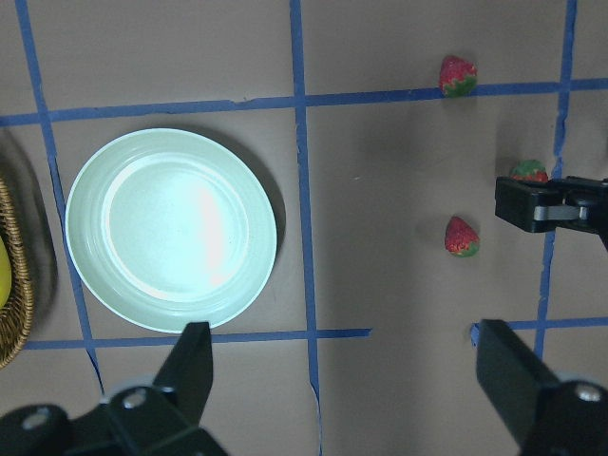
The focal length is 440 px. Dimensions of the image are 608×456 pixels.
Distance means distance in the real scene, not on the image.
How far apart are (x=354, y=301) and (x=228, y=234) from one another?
14.6cm

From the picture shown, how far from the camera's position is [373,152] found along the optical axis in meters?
0.416

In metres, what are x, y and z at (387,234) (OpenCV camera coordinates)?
(0.074, 0.008, 0.438)

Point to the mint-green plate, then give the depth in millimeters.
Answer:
(171, 229), 434 millimeters

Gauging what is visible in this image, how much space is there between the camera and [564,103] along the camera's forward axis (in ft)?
1.320

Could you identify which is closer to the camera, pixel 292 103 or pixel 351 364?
pixel 292 103

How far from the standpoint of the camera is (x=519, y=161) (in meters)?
0.417

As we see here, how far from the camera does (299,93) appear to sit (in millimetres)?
403

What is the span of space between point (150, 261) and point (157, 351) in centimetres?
10.4

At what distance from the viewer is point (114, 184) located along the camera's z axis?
0.419m

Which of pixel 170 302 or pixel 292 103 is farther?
pixel 170 302

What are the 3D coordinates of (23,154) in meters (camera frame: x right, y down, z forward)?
(-0.274, -0.068, 0.421)

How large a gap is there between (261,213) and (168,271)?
0.115 metres

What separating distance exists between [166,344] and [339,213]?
232 mm

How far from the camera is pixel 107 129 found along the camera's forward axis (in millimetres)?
413

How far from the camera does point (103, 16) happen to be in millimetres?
387

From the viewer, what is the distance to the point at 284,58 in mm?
394

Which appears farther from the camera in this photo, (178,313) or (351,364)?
(351,364)
